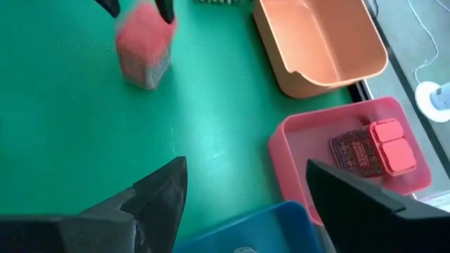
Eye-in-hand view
In your own frame, how far and which ways do you need to move to touch the red-capped jar at (144, 52)?
A: right: 0.097 m, up: 0.046 m, forward: 0.152 m B: left: 0.097 m, up: 0.046 m, forward: 0.152 m C: left: 0.097 m, down: 0.046 m, forward: 0.152 m D: right: 0.097 m, down: 0.046 m, forward: 0.152 m
B
